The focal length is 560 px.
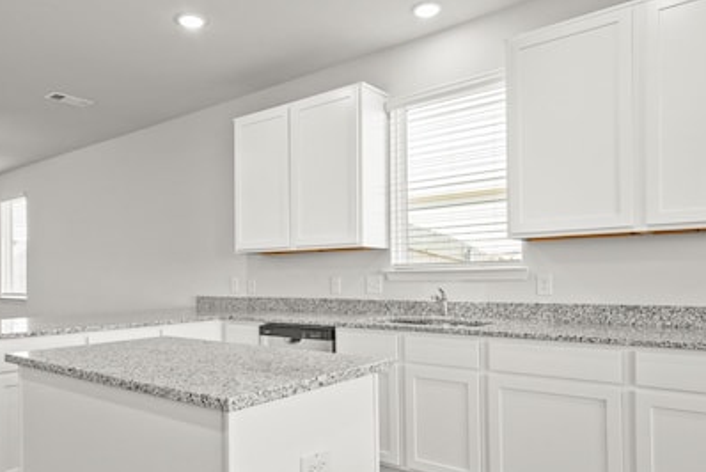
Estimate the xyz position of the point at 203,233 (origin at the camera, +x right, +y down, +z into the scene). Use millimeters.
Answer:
(-1324, -16, 4806)

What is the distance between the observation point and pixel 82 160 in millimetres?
6051

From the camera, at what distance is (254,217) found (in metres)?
3.99

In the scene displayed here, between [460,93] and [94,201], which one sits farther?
[94,201]

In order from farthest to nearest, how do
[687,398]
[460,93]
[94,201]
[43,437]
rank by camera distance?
[94,201]
[460,93]
[687,398]
[43,437]

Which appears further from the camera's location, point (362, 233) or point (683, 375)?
point (362, 233)

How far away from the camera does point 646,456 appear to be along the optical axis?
2.22m

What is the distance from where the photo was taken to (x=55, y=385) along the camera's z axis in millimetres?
1600

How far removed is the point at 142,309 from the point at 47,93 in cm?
208

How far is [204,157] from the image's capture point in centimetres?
486

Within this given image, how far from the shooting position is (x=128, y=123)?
5224 millimetres

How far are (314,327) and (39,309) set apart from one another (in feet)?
15.9

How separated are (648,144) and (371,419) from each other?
5.90 ft

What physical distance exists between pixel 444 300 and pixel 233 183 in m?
2.18

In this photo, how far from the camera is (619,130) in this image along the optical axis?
2614 mm

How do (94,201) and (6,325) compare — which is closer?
(6,325)

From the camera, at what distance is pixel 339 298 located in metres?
3.88

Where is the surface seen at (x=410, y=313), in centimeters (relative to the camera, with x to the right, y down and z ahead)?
(35, 49, 349)

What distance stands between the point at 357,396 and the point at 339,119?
7.79 ft

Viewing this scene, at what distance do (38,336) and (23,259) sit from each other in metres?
4.96

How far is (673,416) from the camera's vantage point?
85.4 inches

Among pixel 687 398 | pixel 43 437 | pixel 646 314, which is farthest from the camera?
pixel 646 314

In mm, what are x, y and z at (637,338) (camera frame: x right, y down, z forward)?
(1128, 413, 2280)
